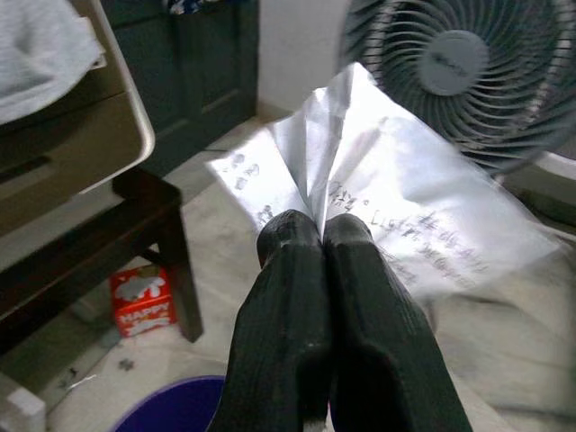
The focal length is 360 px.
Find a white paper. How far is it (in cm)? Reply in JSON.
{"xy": [353, 153], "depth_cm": 11.7}
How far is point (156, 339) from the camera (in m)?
0.856
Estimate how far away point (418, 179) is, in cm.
11.9
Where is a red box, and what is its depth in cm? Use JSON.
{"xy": [140, 290], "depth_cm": 81.7}
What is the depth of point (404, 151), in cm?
12.0
